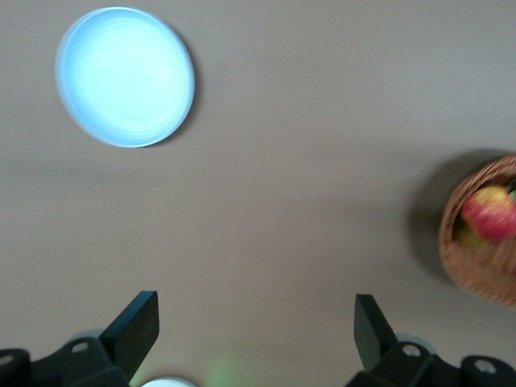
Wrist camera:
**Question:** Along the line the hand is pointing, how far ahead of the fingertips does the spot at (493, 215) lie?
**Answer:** Roughly 273 millimetres

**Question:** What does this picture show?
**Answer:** A view past two dark gripper fingers shows a plain grayish surface with a pale blue round plate at the upper left, a brown basket holding red and yellow fruit at the right, and part of another pale object at the bottom edge.

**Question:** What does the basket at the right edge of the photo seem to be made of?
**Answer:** It seems to be made of woven wicker.

